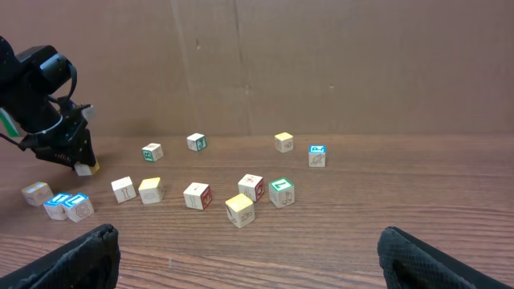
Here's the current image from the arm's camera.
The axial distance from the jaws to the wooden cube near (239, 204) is 22.3 cm.
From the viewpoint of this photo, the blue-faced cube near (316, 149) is 48.0 cm away.
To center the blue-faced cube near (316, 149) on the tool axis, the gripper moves 11.2 cm to the right and 13.8 cm down.
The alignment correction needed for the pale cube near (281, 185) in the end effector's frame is 3.8 cm to the right and 14.8 cm down.
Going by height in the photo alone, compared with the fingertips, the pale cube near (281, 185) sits higher.
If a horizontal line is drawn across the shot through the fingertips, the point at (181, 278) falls below it.
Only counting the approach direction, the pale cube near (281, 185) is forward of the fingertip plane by 25.7 cm.
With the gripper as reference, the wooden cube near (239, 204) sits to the left.
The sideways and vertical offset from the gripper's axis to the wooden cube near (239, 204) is 2.2 cm to the left and 15.6 cm down.
